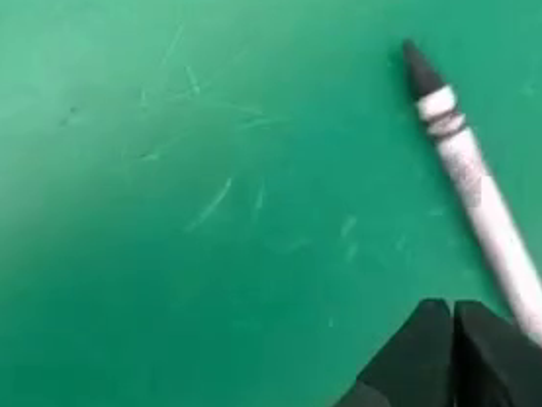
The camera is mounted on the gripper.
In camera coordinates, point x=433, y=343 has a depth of 8.3 centimetres.
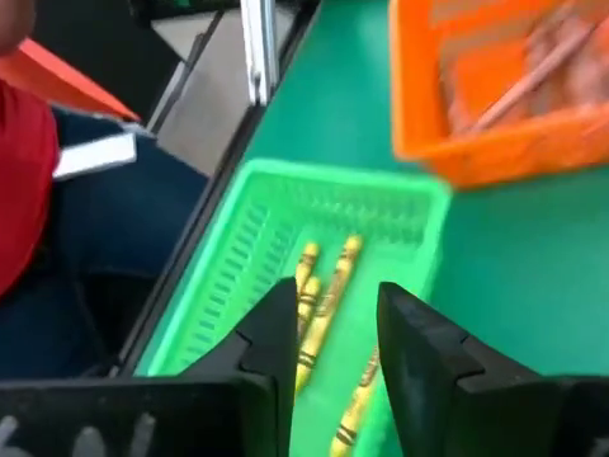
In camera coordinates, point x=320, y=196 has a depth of 21.5 centimetres.
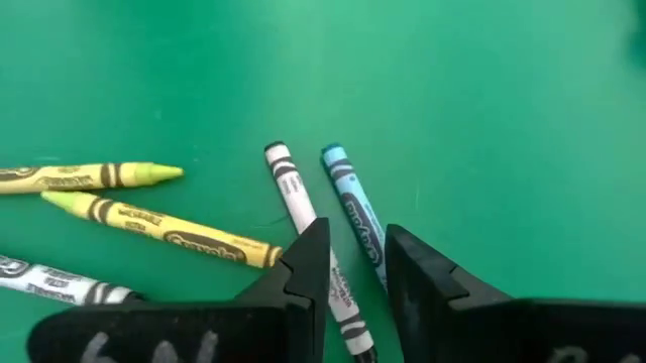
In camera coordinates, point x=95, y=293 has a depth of 9.7 centimetres.
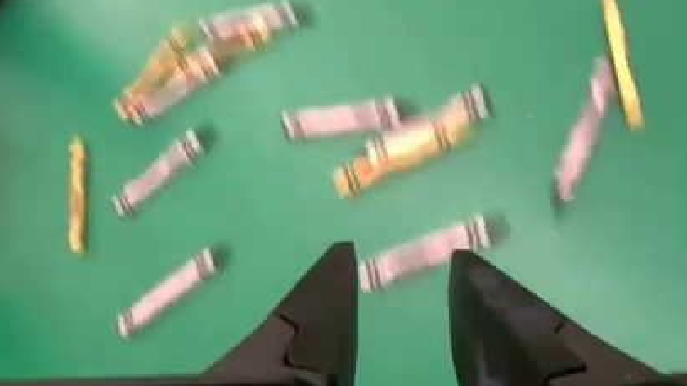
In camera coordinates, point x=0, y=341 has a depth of 40.1 centimetres.
